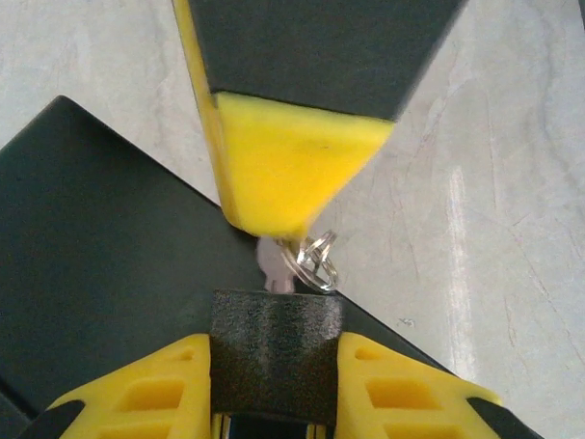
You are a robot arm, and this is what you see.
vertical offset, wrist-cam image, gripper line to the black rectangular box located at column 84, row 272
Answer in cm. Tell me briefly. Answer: 1.3 centimetres up relative to the gripper axis.
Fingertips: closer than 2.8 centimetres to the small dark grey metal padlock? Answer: Yes
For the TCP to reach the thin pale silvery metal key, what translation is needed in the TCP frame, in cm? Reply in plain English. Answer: To get to the thin pale silvery metal key: 0.0 centimetres to the right, 1.6 centimetres up and 1.8 centimetres forward.
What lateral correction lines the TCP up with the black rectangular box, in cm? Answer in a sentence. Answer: It comes to 5.2 centimetres to the left.
